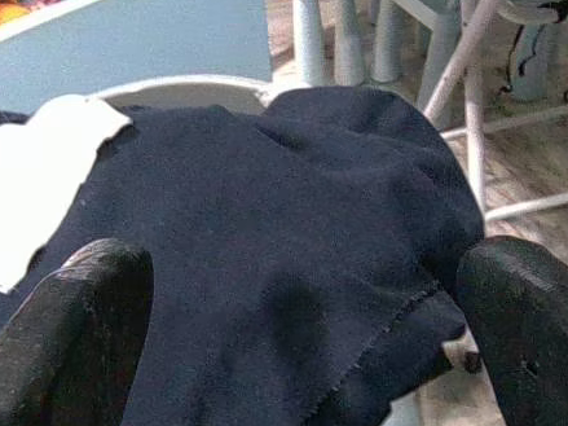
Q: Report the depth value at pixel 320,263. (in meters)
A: Approx. 0.237m
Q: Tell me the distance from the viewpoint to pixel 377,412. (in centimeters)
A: Approx. 21.4cm
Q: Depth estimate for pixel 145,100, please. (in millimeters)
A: Approx. 459mm
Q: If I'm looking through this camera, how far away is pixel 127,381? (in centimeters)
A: Approx. 9.1cm
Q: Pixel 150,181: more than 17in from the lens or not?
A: No
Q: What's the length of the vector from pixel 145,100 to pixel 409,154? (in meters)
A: Approx. 0.250m
